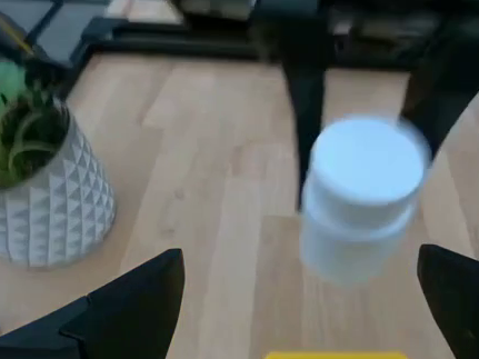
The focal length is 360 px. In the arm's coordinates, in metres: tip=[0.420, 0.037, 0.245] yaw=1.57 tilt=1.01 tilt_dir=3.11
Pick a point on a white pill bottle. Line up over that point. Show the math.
White pill bottle: pixel (368, 168)
Going straight down, the gripper lands: below the picture
Error right in the picture ≈ 0.020 m
Error up in the picture ≈ 0.021 m
Picture right, in the arm's axes = (cos(yaw), sin(yaw)) = (cos(1.57), sin(1.57)) = (0.001, 1.000)
Picture up, in the arm's axes = (-sin(yaw), cos(yaw)) = (-1.000, 0.001)
Move = error right * picture right + error up * picture up = 0.020 * (0.001, 1.000) + 0.021 * (-1.000, 0.001) = (-0.021, 0.020) m
New position = tip + move = (0.420, 0.037) + (-0.021, 0.020) = (0.399, 0.057) m
Length of the move = sqrt((-0.021)^2 + 0.020^2) = 0.029 m
Already lined up (within 0.02 m)? 0.029 >= 0.02, so no
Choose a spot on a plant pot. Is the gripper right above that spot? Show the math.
Plant pot: pixel (39, 222)
Going straight down, the gripper lands: below the picture
Error right in the picture ≈ -0.199 m
Error up in the picture ≈ 0.119 m
Picture right, in the arm's axes = (cos(yaw), sin(yaw)) = (cos(1.57), sin(1.57)) = (0.001, 1.000)
Picture up, in the arm's axes = (-sin(yaw), cos(yaw)) = (-1.000, 0.001)
Move = error right * picture right + error up * picture up = -0.199 * (0.001, 1.000) + 0.119 * (-1.000, 0.001) = (-0.119, -0.199) m
New position = tip + move = (0.420, 0.037) + (-0.119, -0.199) = (0.301, -0.162) m
Length of the move = sqrt((-0.119)^2 + (-0.199)^2) = 0.232 m
Lined up (within 0.02 m)? 0.232 >= 0.02, so no
